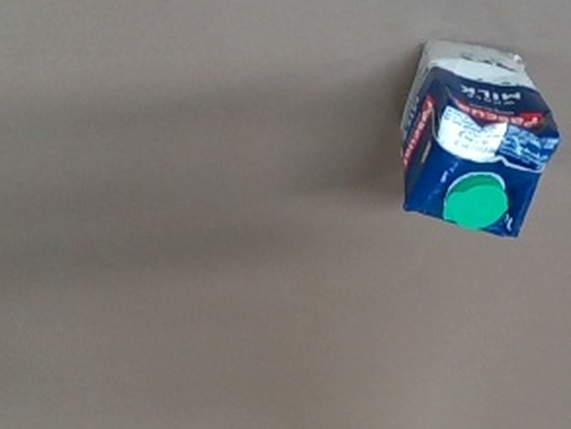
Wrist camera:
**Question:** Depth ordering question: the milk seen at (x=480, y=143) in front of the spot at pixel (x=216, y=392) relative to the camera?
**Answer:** Yes

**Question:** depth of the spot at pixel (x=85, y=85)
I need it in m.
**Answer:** 0.602

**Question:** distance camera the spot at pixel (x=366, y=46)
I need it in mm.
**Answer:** 571

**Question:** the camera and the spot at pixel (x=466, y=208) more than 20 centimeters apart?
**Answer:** Yes

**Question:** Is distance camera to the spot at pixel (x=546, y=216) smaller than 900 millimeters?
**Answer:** Yes

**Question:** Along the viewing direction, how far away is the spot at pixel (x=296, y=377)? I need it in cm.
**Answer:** 66.5

